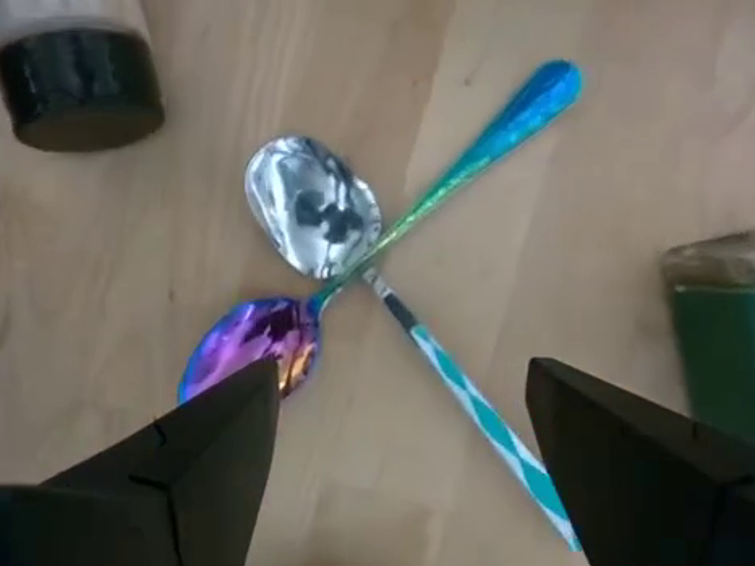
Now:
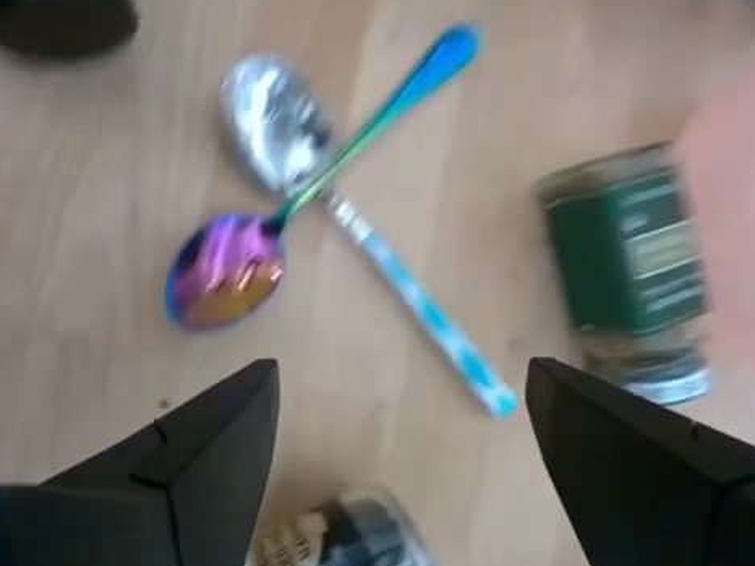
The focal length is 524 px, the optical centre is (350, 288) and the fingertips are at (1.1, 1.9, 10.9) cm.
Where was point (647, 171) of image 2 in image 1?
out of view
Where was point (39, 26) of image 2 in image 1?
[67, 129]
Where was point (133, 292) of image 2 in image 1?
[170, 373]
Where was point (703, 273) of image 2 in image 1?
out of view
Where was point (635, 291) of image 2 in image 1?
out of view
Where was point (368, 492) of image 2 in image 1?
out of view
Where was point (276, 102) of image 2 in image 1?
[300, 185]
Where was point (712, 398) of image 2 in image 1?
out of view
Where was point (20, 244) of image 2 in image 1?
[72, 321]
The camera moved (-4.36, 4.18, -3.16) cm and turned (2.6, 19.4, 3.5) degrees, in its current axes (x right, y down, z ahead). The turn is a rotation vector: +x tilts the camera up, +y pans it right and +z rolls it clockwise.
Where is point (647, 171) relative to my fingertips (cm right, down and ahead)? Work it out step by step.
In image 1: out of view, so can't triangulate
Depth by eye ≈ 21.0 cm
Right of the camera = (x - centre x) * depth / focal length = (647 - 350) * 21.0 / 524 = 11.9 cm
Down from the camera = (y - centre y) * depth / focal length = (171 - 288) * 21.0 / 524 = -4.7 cm
From the fingertips = (right, down, depth) - fingertips = (11.9, -4.7, 21.0) - (1.1, 1.9, 10.9) = (10.8, -6.6, 10.1) cm
Is that point where the fingertips would close? no
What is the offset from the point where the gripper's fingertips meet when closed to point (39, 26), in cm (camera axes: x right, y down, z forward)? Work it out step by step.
In image 1: (67, 129)
Lens distortion: small
Corrected for the turn = (67, 129) rotated by (-2.6, -19.4, -3.5) degrees = (-233, 139)
Shift in x = -233 - 39 = -272 px
Pixels from centre = -233 - 350 = -583 px
Depth = (focal length * move right - pixels from centre * move ahead) / shift = (524 * (-4.36) - (-583) * (-3.16)) / (-272) = (-2284.64 - 1842.28) / (-272) = -4126.92 / (-272) = 15.2 cm
Right of the camera ≈ -9.2 cm
Down from the camera ≈ -7.8 cm
From the fingertips = (right, down, depth) - fingertips = (-9.2, -7.8, 15.2) - (1.1, 1.9, 10.9) = (-10.3, -9.7, 4.3) cm
Is that point where the fingertips would close? no
